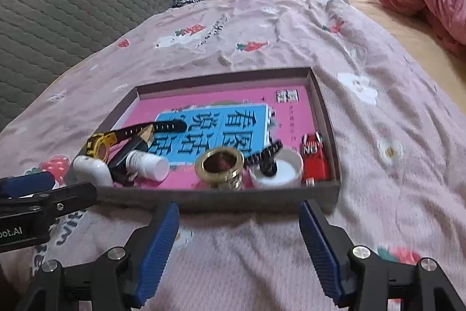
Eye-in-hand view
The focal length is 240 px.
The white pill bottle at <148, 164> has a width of 28 mm.
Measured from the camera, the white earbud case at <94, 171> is 227 mm away.
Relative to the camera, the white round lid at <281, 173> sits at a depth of 226 mm.
